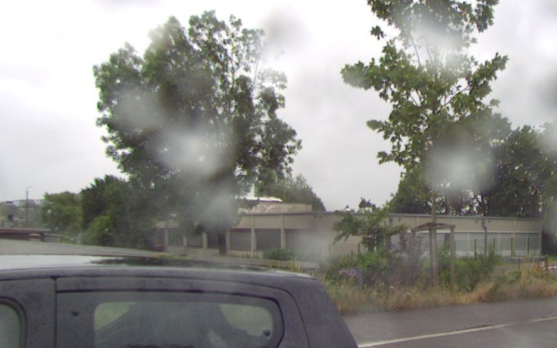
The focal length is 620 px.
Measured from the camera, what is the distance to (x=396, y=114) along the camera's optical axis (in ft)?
42.9

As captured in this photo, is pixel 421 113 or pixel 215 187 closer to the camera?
pixel 421 113

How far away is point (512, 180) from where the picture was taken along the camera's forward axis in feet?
228

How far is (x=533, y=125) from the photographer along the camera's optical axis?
69.4 meters

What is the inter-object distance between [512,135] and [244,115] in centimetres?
4506

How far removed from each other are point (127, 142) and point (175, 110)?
3993 mm

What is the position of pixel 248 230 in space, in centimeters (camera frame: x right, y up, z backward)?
(-271, -499, -5712)

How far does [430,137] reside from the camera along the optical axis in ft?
41.3

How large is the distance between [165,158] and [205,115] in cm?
747

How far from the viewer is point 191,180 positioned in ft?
111

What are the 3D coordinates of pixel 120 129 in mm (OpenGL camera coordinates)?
(-8516, 2237, -35795)

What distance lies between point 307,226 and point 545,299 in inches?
1451

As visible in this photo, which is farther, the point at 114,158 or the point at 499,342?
the point at 114,158

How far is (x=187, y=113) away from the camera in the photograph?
3525 cm

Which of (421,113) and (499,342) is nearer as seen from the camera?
(499,342)

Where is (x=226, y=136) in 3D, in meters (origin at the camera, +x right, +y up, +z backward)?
(-2.95, 2.06, -37.85)

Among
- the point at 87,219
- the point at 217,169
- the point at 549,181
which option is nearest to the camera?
the point at 217,169

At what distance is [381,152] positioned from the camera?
1302 cm

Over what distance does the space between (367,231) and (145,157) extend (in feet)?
40.7

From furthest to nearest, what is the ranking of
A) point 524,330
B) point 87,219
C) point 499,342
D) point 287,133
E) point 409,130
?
point 87,219, point 287,133, point 409,130, point 524,330, point 499,342

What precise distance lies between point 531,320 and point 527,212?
221 ft

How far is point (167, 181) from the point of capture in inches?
1330

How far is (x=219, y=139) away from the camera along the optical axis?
3626 centimetres
